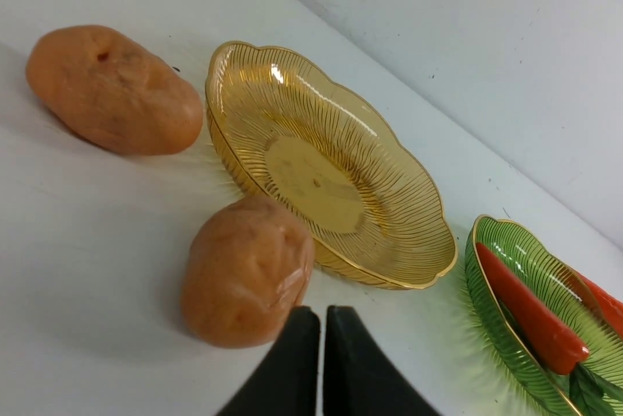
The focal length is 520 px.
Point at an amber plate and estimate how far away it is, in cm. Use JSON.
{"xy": [310, 149], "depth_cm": 46.4}
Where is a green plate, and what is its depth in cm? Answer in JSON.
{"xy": [543, 272], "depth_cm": 59.9}
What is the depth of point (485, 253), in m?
0.534
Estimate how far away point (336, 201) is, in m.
0.441
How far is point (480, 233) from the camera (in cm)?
52.7
